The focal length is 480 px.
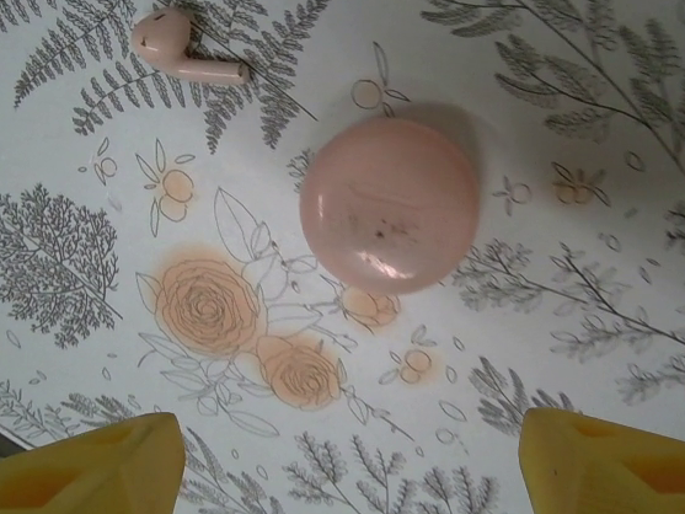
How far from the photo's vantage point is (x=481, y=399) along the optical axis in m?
0.163

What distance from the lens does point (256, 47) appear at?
0.443ft

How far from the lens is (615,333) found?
147 millimetres

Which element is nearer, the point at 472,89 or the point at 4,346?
the point at 472,89

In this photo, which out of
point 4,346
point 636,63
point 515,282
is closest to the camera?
point 636,63

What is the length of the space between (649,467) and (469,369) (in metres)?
0.089

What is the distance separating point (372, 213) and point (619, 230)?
7.3cm

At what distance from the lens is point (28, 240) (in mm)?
172

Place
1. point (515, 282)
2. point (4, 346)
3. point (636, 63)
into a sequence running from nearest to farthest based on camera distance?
point (636, 63) < point (515, 282) < point (4, 346)

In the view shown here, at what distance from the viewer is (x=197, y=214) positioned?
157 mm

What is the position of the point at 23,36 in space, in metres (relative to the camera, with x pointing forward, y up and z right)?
(0.145, 0.068, -0.098)

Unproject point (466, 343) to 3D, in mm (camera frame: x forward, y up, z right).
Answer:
(157, -28, 41)

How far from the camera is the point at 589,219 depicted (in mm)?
137

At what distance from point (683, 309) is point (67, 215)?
0.658ft

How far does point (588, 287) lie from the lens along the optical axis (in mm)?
144

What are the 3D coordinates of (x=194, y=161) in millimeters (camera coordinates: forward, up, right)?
(150, 30, -46)

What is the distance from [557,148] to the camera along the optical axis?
5.16 inches

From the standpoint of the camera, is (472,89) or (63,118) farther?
(63,118)

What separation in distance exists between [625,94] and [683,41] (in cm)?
1.7

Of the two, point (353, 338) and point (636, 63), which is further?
point (353, 338)

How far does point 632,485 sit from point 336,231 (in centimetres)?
8.6

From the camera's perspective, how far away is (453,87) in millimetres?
130

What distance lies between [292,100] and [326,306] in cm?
6.7
